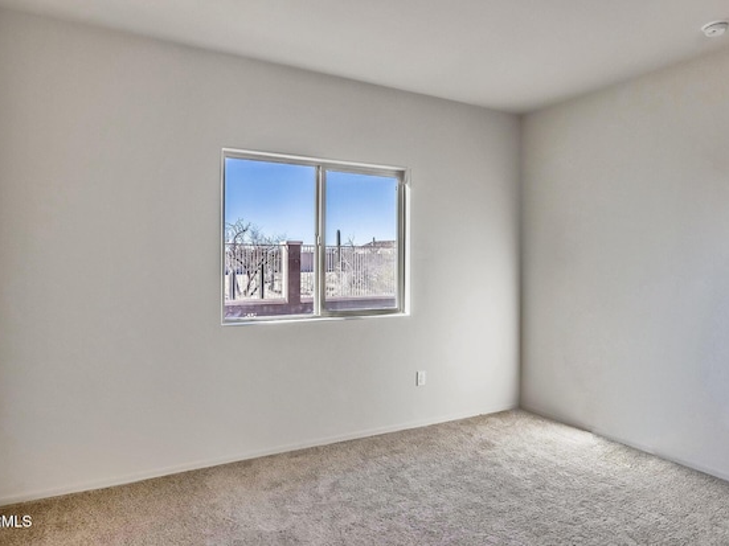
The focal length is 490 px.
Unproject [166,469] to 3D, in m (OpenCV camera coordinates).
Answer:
(-1.18, 1.17, 2.91)

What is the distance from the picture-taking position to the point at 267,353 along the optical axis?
10.6ft

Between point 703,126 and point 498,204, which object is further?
point 498,204

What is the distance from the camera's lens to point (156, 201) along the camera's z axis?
2877 mm

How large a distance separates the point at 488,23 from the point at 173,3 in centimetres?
163

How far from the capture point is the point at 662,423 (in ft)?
10.6

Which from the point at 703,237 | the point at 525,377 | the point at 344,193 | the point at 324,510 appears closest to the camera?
the point at 324,510

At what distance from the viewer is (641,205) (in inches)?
132

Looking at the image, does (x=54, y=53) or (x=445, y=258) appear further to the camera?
(x=445, y=258)

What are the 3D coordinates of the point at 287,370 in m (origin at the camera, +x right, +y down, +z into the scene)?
(-0.52, 0.66, 3.29)

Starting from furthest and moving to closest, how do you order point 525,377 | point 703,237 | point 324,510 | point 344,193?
point 525,377, point 344,193, point 703,237, point 324,510

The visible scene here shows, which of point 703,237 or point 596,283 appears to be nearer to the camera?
point 703,237

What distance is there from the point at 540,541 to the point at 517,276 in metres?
2.49

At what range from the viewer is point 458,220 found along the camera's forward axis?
4009mm

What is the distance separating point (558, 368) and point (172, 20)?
12.0ft

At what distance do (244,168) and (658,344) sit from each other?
2991 millimetres

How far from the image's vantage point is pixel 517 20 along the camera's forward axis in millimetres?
2599

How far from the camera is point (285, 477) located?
114 inches

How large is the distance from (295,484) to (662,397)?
2435mm

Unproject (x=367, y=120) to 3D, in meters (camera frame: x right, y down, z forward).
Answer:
(0.02, -1.12, 3.60)

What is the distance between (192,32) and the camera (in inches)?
109

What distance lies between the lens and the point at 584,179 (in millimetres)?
3748

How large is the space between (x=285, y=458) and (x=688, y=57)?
11.8ft
